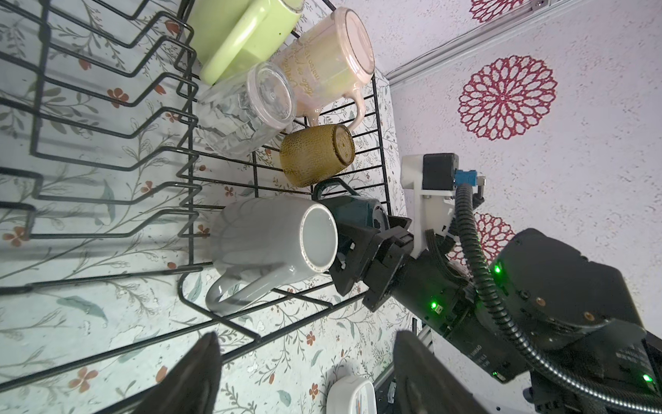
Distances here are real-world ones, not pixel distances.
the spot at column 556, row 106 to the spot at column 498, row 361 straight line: 27.1 inches
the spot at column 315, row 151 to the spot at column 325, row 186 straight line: 2.1 inches
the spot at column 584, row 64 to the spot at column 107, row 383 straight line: 37.6 inches
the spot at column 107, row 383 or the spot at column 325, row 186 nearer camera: the spot at column 107, row 383
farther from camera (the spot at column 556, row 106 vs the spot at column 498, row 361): the spot at column 556, row 106
